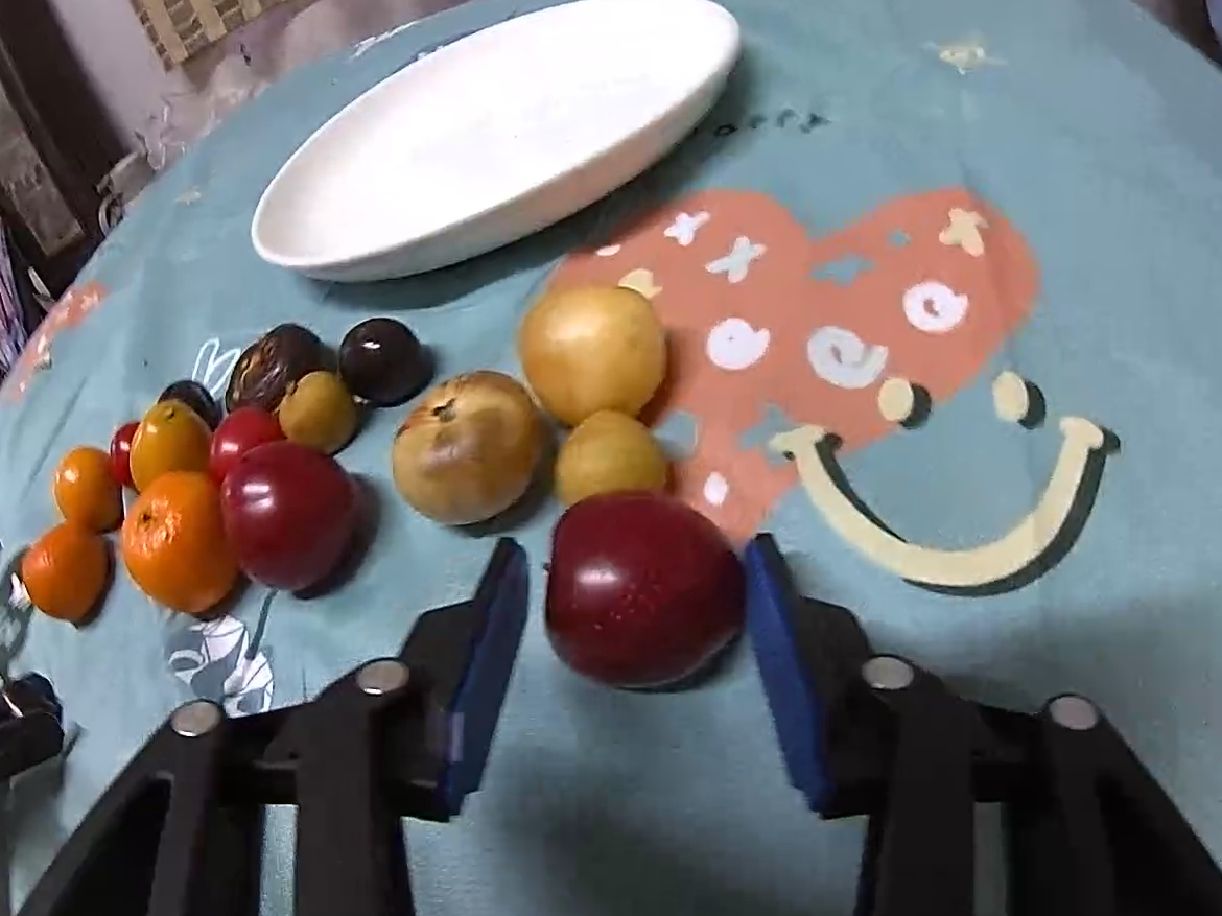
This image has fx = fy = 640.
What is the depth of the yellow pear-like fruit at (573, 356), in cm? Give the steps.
Actual span ≈ 3.7 cm
Edge pixels: (522, 365), (665, 342)
Span in pixels = √((665 - 522)² + (365 - 342)²) = 145 px
Distance = focal length · actual span / span in pixels = 640 · 3.7 / 145 = 16.3 cm
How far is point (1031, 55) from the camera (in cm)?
22.1
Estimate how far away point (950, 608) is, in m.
0.110
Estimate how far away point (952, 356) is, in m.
0.146
